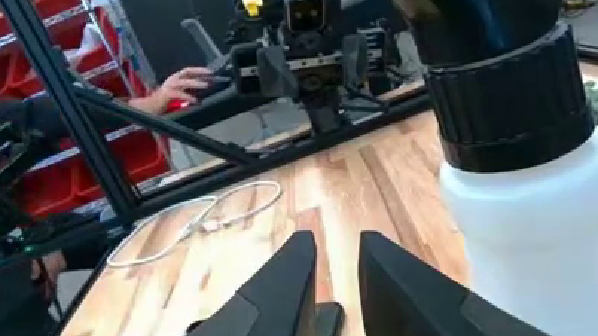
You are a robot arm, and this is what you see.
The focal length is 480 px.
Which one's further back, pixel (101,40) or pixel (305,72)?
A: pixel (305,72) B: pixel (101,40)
B
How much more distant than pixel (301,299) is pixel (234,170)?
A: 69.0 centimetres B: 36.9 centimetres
A
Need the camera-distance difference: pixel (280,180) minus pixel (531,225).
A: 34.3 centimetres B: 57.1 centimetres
B
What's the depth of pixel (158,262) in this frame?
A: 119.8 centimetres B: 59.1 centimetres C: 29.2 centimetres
B
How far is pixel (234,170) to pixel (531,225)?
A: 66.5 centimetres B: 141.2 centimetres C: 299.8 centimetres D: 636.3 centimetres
A
